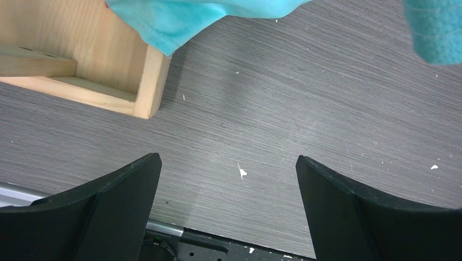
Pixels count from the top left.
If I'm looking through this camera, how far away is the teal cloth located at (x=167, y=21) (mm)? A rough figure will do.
Around 204mm.

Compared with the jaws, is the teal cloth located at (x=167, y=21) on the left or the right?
Left.

